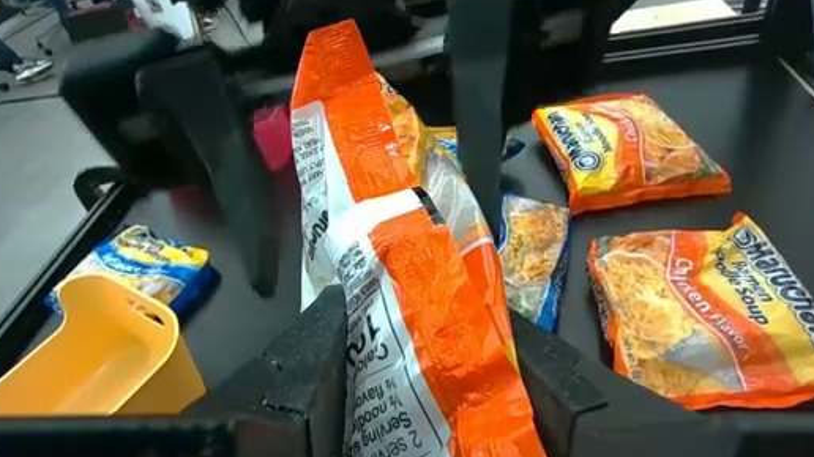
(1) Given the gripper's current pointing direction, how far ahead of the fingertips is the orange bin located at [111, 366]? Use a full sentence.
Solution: Only counting the approach direction, the orange bin located at [111, 366] is forward of the fingertip plane by 246 millimeters.
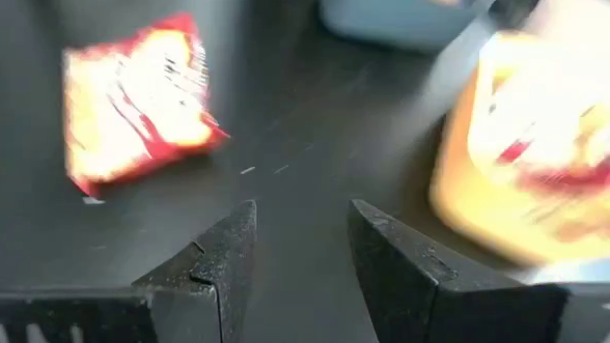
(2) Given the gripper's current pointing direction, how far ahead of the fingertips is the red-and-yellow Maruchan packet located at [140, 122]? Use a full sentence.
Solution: Only counting the approach direction, the red-and-yellow Maruchan packet located at [140, 122] is forward of the fingertip plane by 150 millimeters.
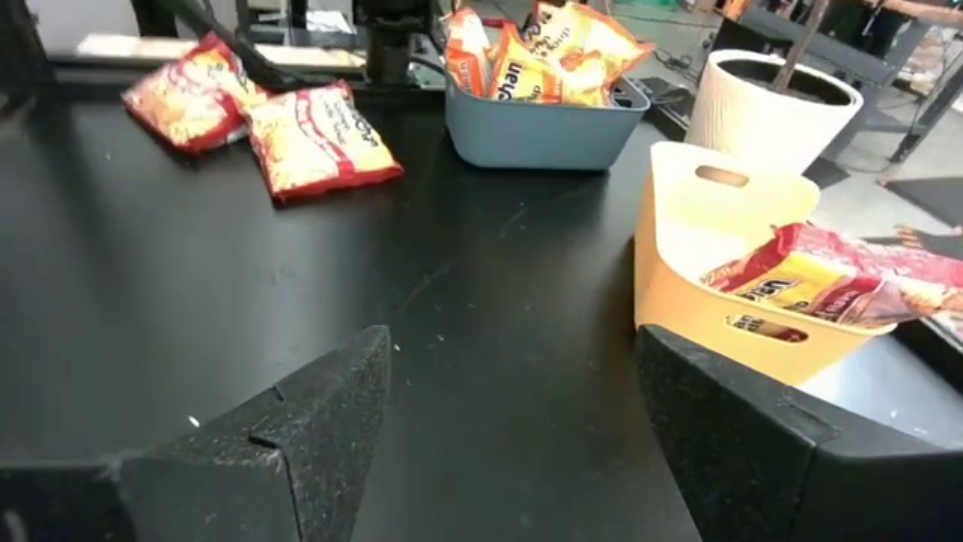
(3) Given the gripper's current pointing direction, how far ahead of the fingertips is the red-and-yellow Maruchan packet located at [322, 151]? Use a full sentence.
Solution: Only counting the approach direction, the red-and-yellow Maruchan packet located at [322, 151] is forward of the fingertip plane by 341 millimeters.
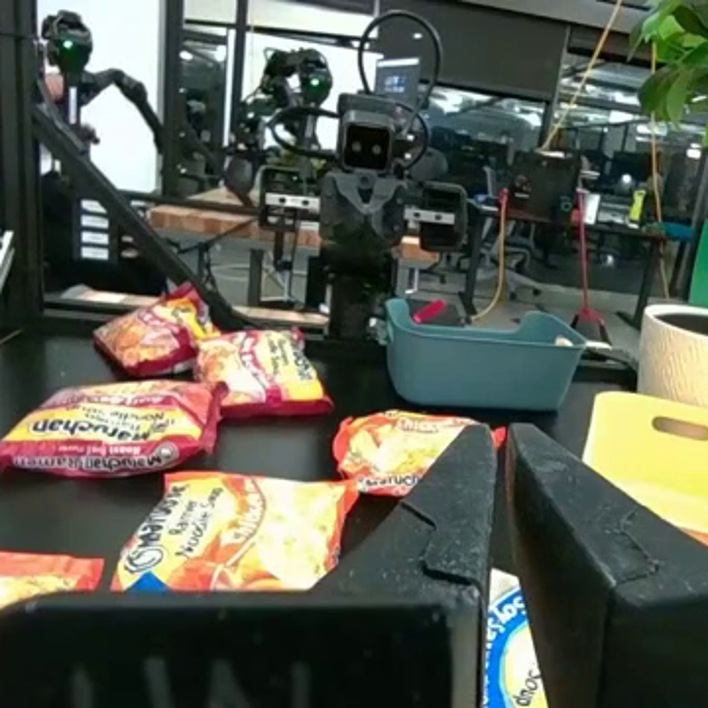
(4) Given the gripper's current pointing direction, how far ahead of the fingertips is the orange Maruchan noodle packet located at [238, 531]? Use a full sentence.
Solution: Only counting the approach direction, the orange Maruchan noodle packet located at [238, 531] is forward of the fingertip plane by 185 millimeters.
